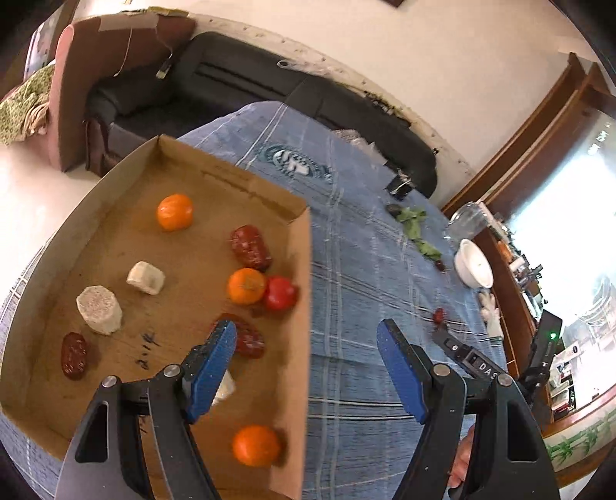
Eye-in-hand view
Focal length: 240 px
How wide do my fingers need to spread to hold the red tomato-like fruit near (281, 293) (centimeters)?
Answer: 2.9 centimeters
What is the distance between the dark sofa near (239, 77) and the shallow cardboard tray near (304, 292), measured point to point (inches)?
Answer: 55.4 inches
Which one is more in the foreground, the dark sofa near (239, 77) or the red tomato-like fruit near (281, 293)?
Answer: the red tomato-like fruit
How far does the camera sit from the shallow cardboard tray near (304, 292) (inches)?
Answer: 8.2 inches
